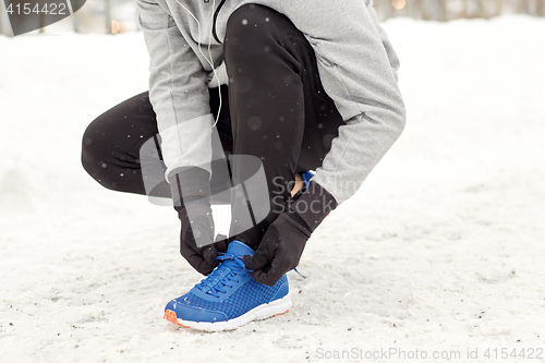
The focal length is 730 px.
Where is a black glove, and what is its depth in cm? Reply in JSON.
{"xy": [196, 219], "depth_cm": 159.2}
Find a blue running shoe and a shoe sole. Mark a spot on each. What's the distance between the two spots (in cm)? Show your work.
Blue running shoe: pixel (229, 297), depth ≈ 153.3 cm
Shoe sole: pixel (237, 321), depth ≈ 152.6 cm
Difference across the image ≈ 5.2 cm
Depth difference = 153.3 - 152.6 = 0.7 cm
Distance = √(difference across the image² + depth difference²) = √(5.2² + 0.7²) = 5.2 cm
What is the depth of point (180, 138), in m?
1.72
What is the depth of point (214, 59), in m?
1.78
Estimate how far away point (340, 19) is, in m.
1.51
